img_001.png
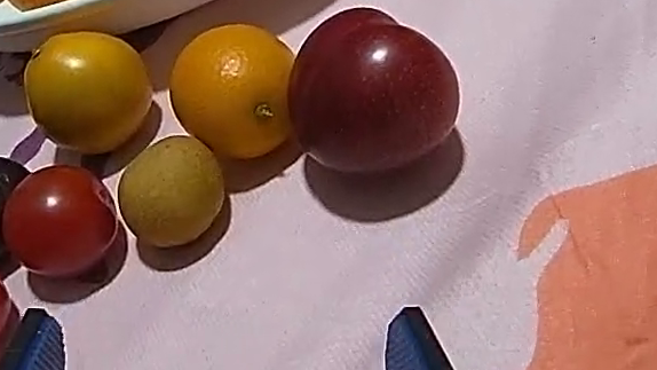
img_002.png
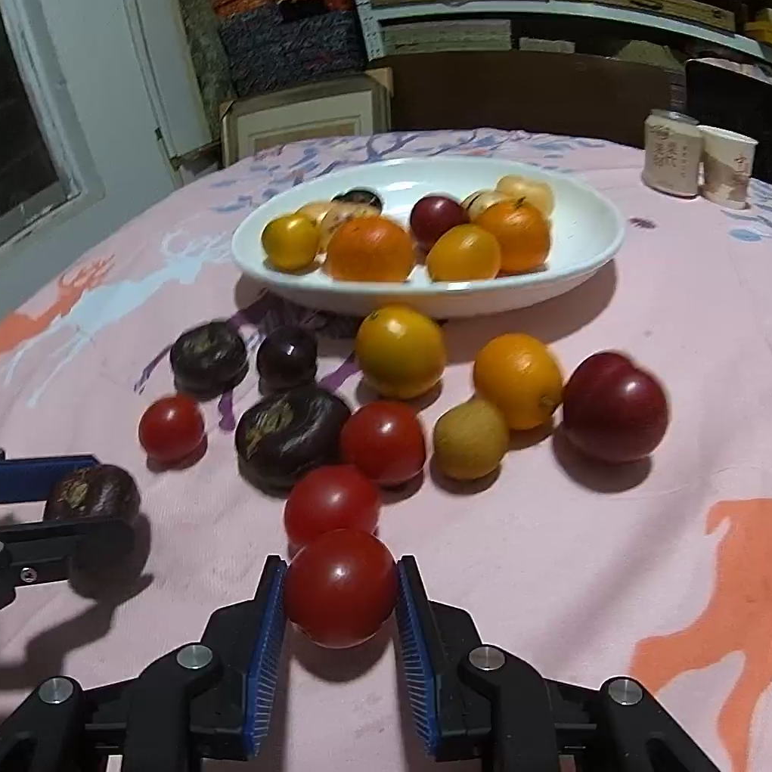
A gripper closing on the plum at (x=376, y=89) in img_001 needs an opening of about 4.0 centimeters.
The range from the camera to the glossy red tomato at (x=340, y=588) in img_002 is 10.5 centimeters.
